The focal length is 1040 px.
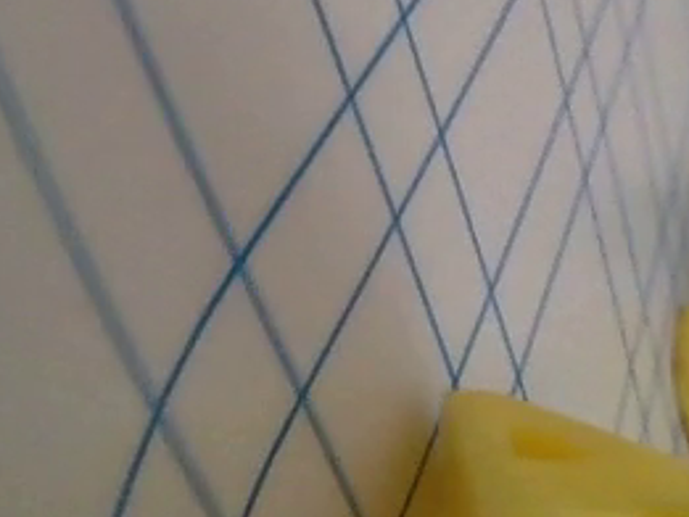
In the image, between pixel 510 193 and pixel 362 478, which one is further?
pixel 510 193

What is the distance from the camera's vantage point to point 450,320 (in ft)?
0.384

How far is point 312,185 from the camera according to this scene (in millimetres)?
95

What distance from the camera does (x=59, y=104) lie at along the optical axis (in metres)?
0.069

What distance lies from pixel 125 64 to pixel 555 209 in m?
0.084

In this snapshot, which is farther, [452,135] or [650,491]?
[452,135]

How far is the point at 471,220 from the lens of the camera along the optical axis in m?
0.123

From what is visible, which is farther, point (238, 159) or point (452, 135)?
point (452, 135)

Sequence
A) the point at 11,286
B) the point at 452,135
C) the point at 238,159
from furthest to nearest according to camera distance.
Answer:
the point at 452,135, the point at 238,159, the point at 11,286

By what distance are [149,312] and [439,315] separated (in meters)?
0.046

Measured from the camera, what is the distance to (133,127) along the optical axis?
0.075m

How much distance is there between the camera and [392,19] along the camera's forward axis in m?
0.107

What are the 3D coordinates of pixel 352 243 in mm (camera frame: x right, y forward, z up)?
(1, 100, 2)

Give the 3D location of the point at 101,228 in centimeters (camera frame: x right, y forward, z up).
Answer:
(-1.7, 7.2, 0.2)

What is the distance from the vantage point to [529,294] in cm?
13.6

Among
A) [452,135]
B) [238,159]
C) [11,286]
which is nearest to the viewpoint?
[11,286]

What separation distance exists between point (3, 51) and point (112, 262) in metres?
0.017

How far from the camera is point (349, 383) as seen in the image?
0.099 meters

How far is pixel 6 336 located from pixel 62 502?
0.035 ft

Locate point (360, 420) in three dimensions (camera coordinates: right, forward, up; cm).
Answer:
(0.1, 10.0, -1.5)

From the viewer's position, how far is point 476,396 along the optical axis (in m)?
0.090
